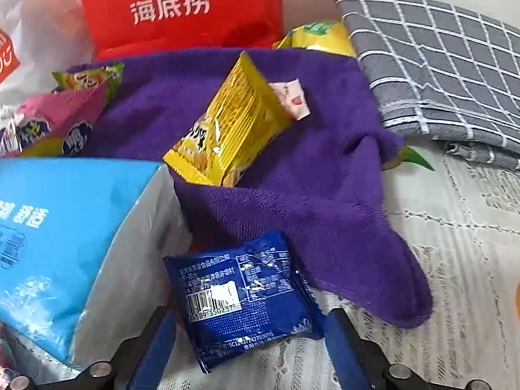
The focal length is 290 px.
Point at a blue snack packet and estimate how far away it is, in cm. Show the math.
Position in the image: (245, 296)
Edge pixels: (183, 315), (303, 279)
Apparent span = √((303 - 183)² + (315 - 279)²) = 125 px
Real span ≈ 5.5 cm
Distance from the camera = focal length · real span / apparent span = 290 · 5.5 / 125 = 12.8 cm
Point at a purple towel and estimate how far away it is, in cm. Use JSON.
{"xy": [314, 185], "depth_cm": 17.2}
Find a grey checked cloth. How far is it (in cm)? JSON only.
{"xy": [452, 73], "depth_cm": 21.0}
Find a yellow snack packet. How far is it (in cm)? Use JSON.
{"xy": [245, 116], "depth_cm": 16.0}
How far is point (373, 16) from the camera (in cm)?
23.3
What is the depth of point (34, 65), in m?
0.257
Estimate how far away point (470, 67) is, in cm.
21.3
